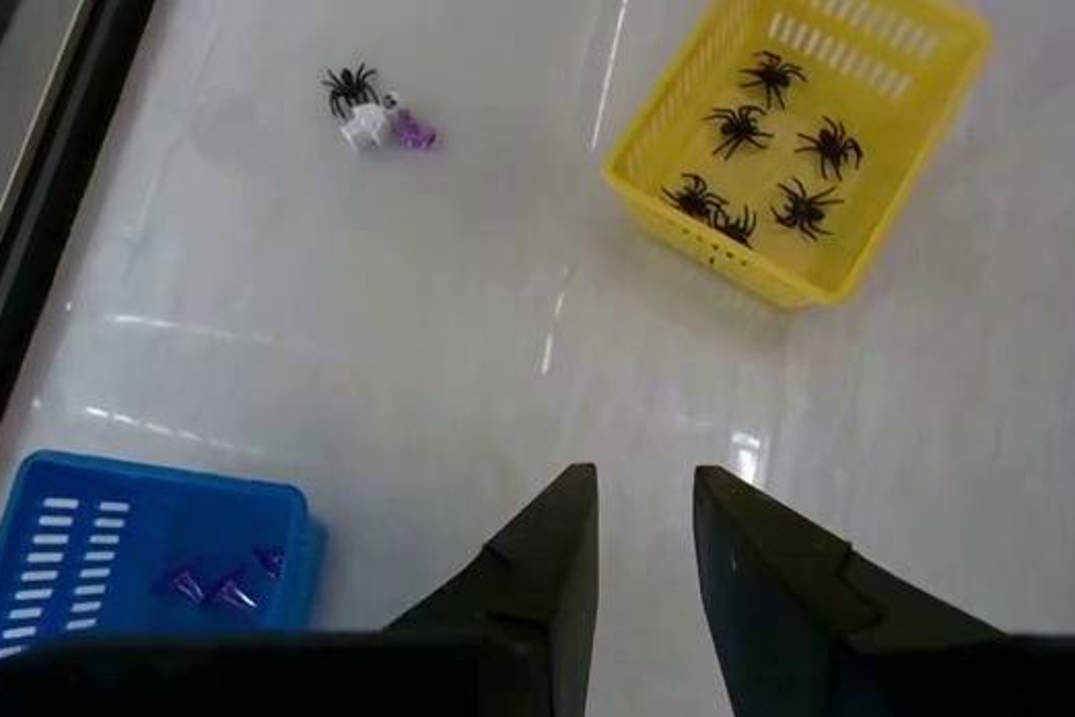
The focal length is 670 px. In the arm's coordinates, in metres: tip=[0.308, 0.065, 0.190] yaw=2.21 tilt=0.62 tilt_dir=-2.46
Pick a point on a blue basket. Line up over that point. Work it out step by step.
Blue basket: at (112, 522)
Where the gripper would land: (625, 535)
Offset right in the picture ≈ -0.222 m
Offset up in the picture ≈ 0.004 m
Picture right, in the arm's axes = (cos(yaw), sin(yaw)) = (cos(2.21), sin(2.21)) = (-0.597, 0.803)
Picture up, in the arm's axes = (-sin(yaw), cos(yaw)) = (-0.803, -0.597)
Move = offset right × picture right + offset up × picture up = -0.222 × (-0.597, 0.803) + 0.004 × (-0.803, -0.597) = (0.129, -0.181) m
Goal = tip + move = (0.308, 0.065) + (0.129, -0.181) = (0.437, -0.116) m
Length of the move = √(0.129² + (-0.181)²) = 0.222 m
Lined up to begin with (within 0.02 m)? 0.222 ≥ 0.02, so no
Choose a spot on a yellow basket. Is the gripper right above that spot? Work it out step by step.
Yellow basket: at (890, 54)
Where the gripper would land: (625, 535)
Offset right in the picture ≈ 0.130 m
Offset up in the picture ≈ 0.221 m
Picture right, in the arm's axes = (cos(yaw), sin(yaw)) = (cos(2.21), sin(2.21)) = (-0.597, 0.803)
Picture up, in the arm's axes = (-sin(yaw), cos(yaw)) = (-0.803, -0.597)
Move = offset right × picture right + offset up × picture up = 0.130 × (-0.597, 0.803) + 0.221 × (-0.803, -0.597) = (-0.255, -0.028) m
Goal = tip + move = (0.308, 0.065) + (-0.255, -0.028) = (0.053, 0.037) m
Length of the move = √((-0.255)² + (-0.028)²) = 0.257 m
Lined up (within 0.02 m)? 0.257 ≥ 0.02, so no
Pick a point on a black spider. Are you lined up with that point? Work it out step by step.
Black spider: at (775, 71)
Where the gripper would land: (625, 535)
Offset right in the picture ≈ 0.080 m
Offset up in the picture ≈ 0.230 m
Picture right, in the arm's axes = (cos(yaw), sin(yaw)) = (cos(2.21), sin(2.21)) = (-0.597, 0.803)
Picture up, in the arm's axes = (-sin(yaw), cos(yaw)) = (-0.803, -0.597)
Move = offset right × picture right + offset up × picture up = 0.080 × (-0.597, 0.803) + 0.230 × (-0.803, -0.597) = (-0.232, -0.073) m
Goal = tip + move = (0.308, 0.065) + (-0.232, -0.073) = (0.076, -0.008) m
Length of the move = √((-0.232)² + (-0.073)²) = 0.243 m
Lined up (within 0.02 m)? 0.243 ≥ 0.02, so no
